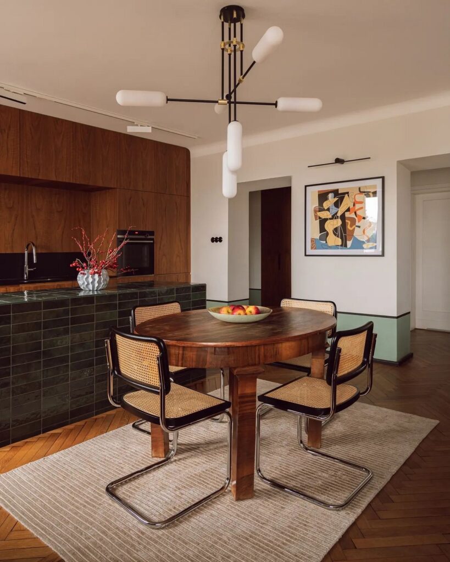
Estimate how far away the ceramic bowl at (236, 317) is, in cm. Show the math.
Endpoints: (208, 312), (272, 311)
Actual size ~ 36.3 cm
Apparent size = sqrt((272 - 208)**2 + (312 - 311)**2) = 64 px
Focal length ~ 420 px
Distance from the camera = focal length * actual size / apparent size = 420 * 36.3 / 64 = 238.2 cm
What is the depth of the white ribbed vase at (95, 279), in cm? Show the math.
Endpoints: (76, 280), (109, 280)
Actual size ~ 25.7 cm
Apparent size = 109 - 76 = 33 px
Distance from the camera = focal length * actual size / apparent size = 420 * 25.7 / 33 = 327.1 cm
